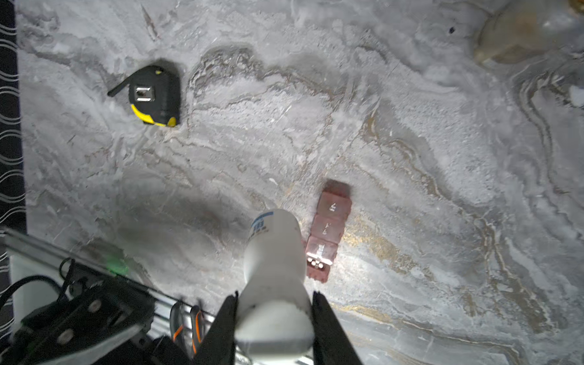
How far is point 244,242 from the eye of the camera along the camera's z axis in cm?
33.7

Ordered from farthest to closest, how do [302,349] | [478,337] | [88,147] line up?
1. [88,147]
2. [478,337]
3. [302,349]

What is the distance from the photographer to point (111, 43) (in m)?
0.326

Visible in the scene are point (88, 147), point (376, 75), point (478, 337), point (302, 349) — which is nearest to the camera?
point (302, 349)

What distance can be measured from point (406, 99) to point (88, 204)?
547 millimetres

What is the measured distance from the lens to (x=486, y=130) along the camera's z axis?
0.259 metres

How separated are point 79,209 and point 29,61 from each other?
26.5 cm

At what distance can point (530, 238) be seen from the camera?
26.9 cm

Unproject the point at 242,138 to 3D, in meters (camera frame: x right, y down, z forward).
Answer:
(-0.072, -0.058, 0.312)

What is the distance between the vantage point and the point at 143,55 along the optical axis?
319mm

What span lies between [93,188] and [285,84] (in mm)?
391

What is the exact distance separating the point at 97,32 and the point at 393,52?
440 millimetres

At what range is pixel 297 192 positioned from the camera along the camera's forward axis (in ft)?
1.016

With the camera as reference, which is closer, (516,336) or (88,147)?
(516,336)

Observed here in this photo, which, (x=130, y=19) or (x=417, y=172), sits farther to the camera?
(x=130, y=19)

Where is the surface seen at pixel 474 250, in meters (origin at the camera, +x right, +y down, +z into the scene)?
(0.217, 0.077, 0.281)

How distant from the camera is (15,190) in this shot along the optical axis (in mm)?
444

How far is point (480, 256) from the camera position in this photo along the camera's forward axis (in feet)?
0.922

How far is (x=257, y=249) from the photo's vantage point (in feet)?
0.356

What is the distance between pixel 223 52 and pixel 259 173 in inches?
6.45

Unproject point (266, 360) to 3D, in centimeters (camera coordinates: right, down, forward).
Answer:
(-1.0, 6.3, 8.3)

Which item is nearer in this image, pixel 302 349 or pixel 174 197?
pixel 302 349

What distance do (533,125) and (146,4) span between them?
50.7 cm
